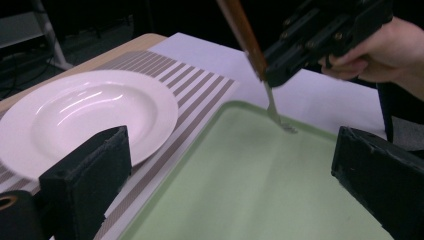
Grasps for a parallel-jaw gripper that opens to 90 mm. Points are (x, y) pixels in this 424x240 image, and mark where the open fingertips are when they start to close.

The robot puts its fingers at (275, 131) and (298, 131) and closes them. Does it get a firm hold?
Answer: No

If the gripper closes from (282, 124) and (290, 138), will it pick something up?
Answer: Yes

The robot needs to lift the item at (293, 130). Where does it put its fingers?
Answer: [[275, 121], [289, 144]]

